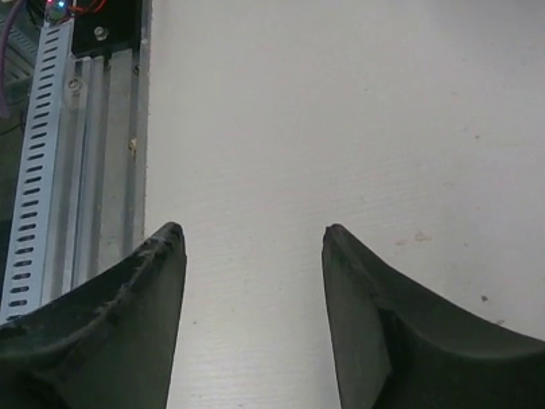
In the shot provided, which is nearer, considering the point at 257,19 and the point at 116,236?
the point at 116,236

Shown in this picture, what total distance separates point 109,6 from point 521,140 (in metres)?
0.387

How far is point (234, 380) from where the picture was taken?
350mm

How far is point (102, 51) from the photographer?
0.482 m

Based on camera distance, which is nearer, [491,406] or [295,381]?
[491,406]

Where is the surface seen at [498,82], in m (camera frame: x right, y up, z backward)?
(0.161, 0.087, -0.372)

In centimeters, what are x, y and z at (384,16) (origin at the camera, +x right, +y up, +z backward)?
(9.0, 15.2, -41.6)

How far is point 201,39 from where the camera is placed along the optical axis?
0.458m

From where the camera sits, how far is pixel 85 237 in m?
0.420

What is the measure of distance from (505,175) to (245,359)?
211 millimetres

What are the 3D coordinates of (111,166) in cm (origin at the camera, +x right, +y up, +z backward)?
(-13.6, 3.3, -43.8)

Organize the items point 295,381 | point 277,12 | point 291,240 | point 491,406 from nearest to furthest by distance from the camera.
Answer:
point 491,406 → point 295,381 → point 291,240 → point 277,12

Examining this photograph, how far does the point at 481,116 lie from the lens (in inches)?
14.45

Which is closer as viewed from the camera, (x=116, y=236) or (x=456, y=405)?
(x=456, y=405)

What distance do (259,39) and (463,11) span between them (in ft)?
0.542

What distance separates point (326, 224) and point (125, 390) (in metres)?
0.292

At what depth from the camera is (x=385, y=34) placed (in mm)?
410

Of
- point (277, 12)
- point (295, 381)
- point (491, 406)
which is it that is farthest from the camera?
point (277, 12)

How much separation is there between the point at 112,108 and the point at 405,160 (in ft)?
0.850

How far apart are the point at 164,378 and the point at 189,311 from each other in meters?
0.256

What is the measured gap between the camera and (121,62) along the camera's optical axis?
47.7 centimetres

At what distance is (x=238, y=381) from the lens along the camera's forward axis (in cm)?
34.9

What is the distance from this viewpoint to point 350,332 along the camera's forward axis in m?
0.110
